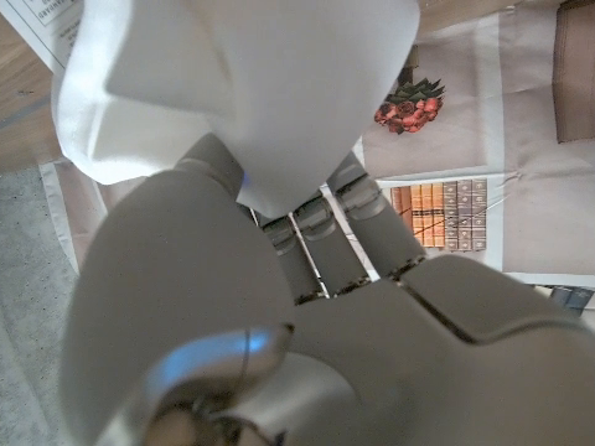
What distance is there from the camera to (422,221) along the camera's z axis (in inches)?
19.03

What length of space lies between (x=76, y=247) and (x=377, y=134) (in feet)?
2.937

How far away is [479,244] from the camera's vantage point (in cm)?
46.6

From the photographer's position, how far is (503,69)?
0.411m

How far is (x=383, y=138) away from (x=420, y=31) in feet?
0.446

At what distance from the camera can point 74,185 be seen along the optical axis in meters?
0.719

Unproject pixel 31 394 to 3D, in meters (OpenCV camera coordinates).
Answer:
(-0.770, 0.458, 0.713)

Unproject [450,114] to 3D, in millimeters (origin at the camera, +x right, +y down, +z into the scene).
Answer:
(223, -147, 438)

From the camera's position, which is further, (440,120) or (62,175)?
(62,175)

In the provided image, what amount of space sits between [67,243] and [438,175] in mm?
994

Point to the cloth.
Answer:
(241, 87)

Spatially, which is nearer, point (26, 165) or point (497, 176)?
point (497, 176)

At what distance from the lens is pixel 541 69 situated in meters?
0.400

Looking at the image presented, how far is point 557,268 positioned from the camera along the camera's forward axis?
1.441 ft

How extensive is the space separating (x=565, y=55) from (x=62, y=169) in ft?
3.494

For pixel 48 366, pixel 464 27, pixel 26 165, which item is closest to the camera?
pixel 464 27

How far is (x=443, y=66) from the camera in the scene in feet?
1.408

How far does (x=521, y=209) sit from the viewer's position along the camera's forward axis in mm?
437
